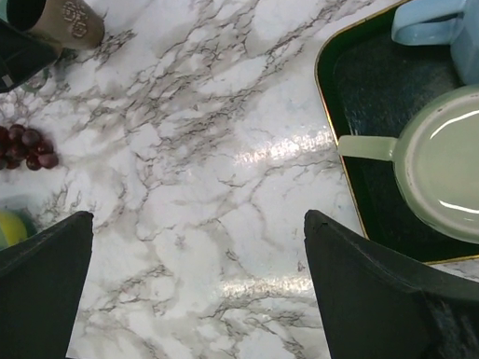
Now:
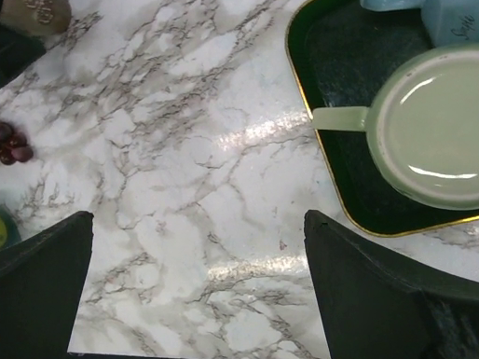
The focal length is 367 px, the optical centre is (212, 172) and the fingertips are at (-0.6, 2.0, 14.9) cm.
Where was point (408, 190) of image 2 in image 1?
[433, 221]
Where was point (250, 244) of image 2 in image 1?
[268, 264]
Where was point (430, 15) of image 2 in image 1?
[459, 52]
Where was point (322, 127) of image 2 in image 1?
[348, 154]
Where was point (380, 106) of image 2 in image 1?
[409, 139]
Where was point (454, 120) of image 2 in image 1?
out of view
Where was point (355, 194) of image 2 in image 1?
[376, 221]
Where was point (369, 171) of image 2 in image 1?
[392, 199]
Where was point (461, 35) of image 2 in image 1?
out of view
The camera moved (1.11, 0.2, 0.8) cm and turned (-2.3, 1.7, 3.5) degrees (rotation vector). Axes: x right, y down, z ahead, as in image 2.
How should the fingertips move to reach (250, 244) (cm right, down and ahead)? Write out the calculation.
Same point in image 1: (268, 264)
Lens distortion: small
Without the rotation = (268, 264) rotated by (2.3, -1.7, -3.5) degrees = (261, 245)
Shift in x = 261 - 250 = 11 px
Pixels from centre = 261 - 212 = 49 px
Depth = (focal length * move right - pixels from centre * move ahead) / shift = (367 * 1.11 - 49 * 0.8) / 11 = (407.37 - 39.2) / 11 = 368.17 / 11 = 33.5 cm
Right of the camera = (x - centre x) * depth / focal length = (250 - 212) * 33.5 / 367 = 3.5 cm
Down from the camera = (y - centre y) * depth / focal length = (244 - 172) * 33.5 / 367 = 6.6 cm
Offset = (right, down, depth) - fingertips = (3.5, 6.6, 33.5) - (-0.6, 2.0, 14.9) = (4.1, 4.6, 18.6) cm
Would the fingertips close on that exact spot? no
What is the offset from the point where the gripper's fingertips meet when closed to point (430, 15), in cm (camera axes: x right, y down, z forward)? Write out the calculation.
Same point in image 1: (459, 52)
Lens distortion: small
Without the rotation = (459, 52) rotated by (2.3, -1.7, -3.5) degrees = (439, 23)
Shift in x = 439 - 430 = 9 px, too small to triangulate
Depth by eye ≈ 21.3 cm
Right of the camera ≈ 12.8 cm
Down from the camera ≈ -9.3 cm
Offset = (right, down, depth) - fingertips = (12.8, -9.3, 21.3) - (-0.6, 2.0, 14.9) = (13.4, -11.3, 6.4) cm
Would the fingertips close on that exact spot? no
